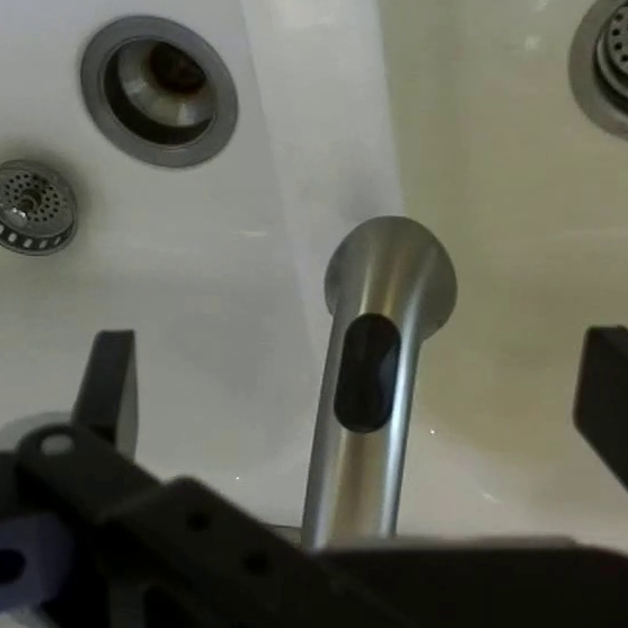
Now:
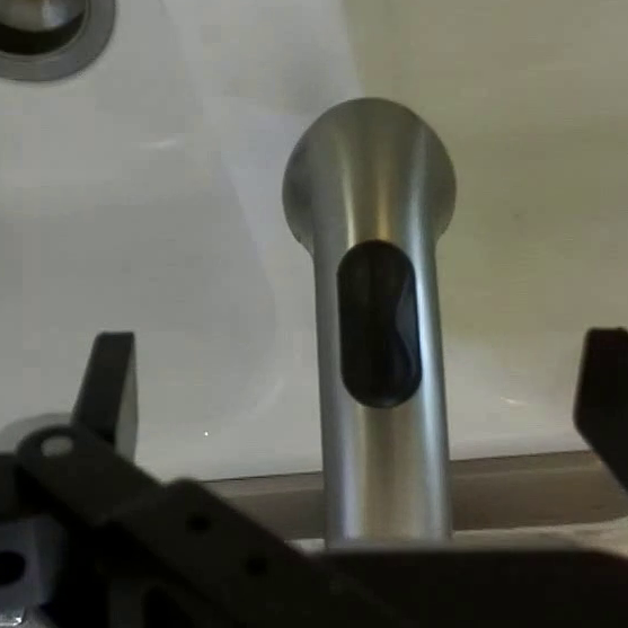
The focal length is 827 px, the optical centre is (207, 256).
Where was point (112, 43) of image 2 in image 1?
[227, 146]
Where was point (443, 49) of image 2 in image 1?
[501, 198]
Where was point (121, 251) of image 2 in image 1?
[201, 316]
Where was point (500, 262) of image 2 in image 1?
[518, 385]
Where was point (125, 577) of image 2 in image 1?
on the gripper
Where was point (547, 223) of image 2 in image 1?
[566, 361]
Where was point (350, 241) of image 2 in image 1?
[359, 312]
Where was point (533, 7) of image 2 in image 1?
[582, 178]
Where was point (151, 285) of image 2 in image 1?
[220, 348]
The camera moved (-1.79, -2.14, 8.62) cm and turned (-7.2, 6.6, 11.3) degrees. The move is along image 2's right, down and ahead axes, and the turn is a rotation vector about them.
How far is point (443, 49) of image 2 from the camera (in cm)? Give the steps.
Same point in image 1: (501, 198)
Lens distortion: small
With the camera's turn undone = (501, 198) rotated by (7.2, -6.6, -11.3) degrees = (376, 49)
Disparity in x = 376 - 443 = -67 px
Pixels from centre = 376 - 207 = 169 px
Depth = (focal length * move right - pixels from centre * move ahead) / disparity = (827 * (-1.79) - 169 * 8.62) / (-67) = (-1480.33 - 1456.78) / (-67) = -2937.11 / (-67) = 43.8 cm
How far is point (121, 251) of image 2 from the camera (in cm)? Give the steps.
Same point in image 1: (201, 316)
Lens distortion: small
With the camera's turn undone = (201, 316) rotated by (7.2, -6.6, -11.3) degrees = (108, 222)
Disparity in y = 222 - 251 = -29 px
Pixels from centre = 222 - 256 = -34 px
Depth = (focal length * move down - pixels from centre * move ahead) / disparity = (827 * (-2.14) - (-34) * 8.62) / (-29) = (-1769.78 - (-293.08)) / (-29) = -1476.7 / (-29) = 50.9 cm
